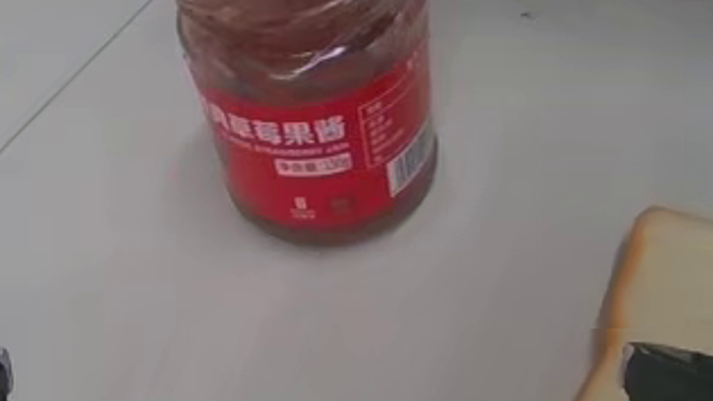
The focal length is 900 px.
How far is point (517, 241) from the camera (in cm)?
22.1
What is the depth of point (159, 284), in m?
0.24
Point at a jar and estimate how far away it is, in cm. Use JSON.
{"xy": [306, 64], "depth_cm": 18.6}
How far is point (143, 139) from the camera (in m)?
0.27
